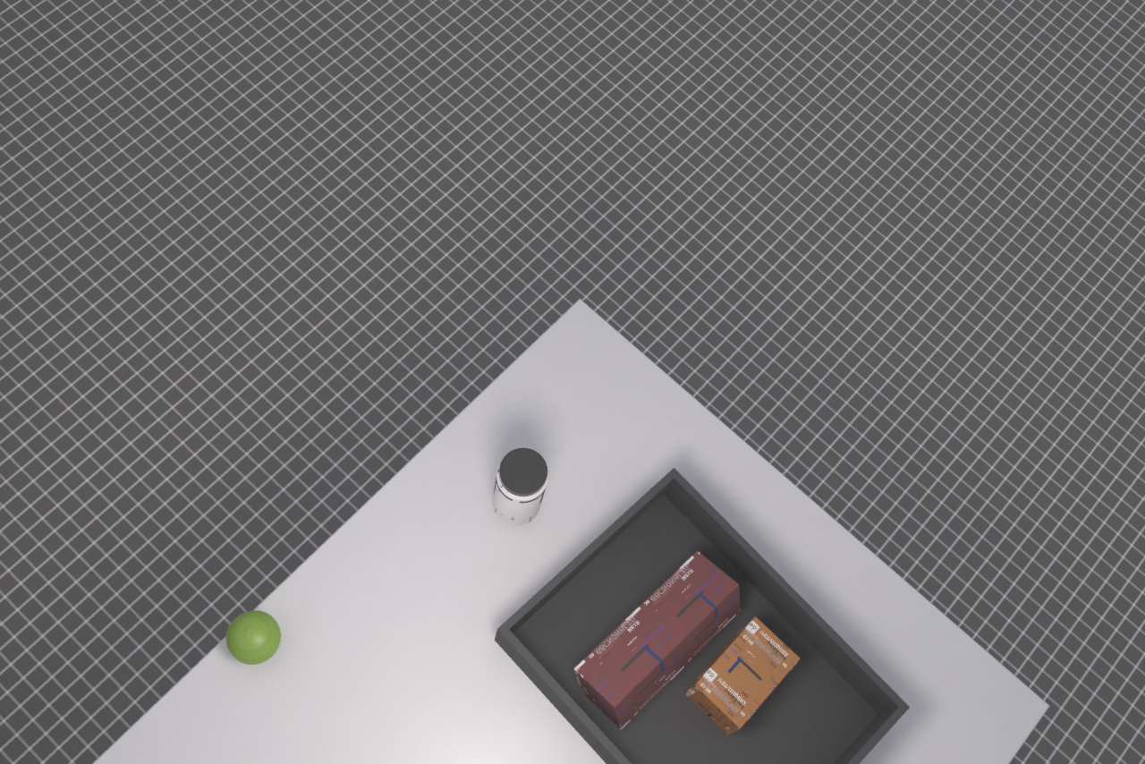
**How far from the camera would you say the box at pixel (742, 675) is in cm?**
143

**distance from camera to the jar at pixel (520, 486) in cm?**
142

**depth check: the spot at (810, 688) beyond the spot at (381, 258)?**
no

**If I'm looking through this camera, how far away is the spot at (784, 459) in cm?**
243

